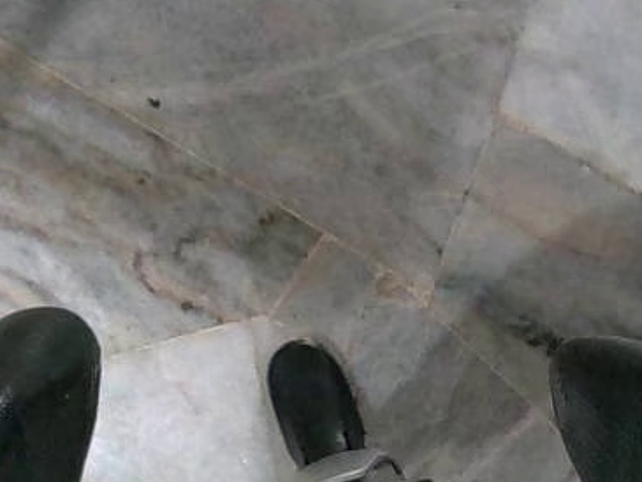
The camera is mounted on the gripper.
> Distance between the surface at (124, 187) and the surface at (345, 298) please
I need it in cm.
22.3
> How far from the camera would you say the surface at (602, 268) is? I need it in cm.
64.2
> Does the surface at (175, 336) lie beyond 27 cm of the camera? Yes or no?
Yes
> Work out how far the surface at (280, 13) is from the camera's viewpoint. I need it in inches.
25.4
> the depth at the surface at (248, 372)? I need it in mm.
629
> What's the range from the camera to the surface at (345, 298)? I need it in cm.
63.6
